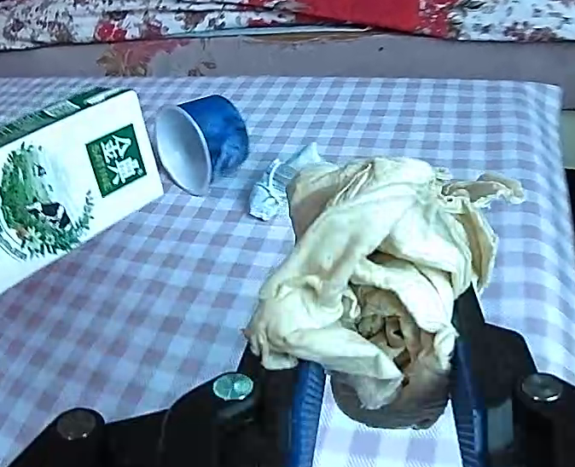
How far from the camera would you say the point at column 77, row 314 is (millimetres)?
Looks like 369 mm.
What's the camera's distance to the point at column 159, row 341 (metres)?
Maybe 0.339 m.
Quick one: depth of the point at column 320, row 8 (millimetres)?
Approximately 624 mm.
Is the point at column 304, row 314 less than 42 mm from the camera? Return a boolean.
False
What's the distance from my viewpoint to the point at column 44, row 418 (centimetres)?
Roughly 30.0 cm.
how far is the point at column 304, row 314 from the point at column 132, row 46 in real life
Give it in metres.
Looks like 0.747 m.
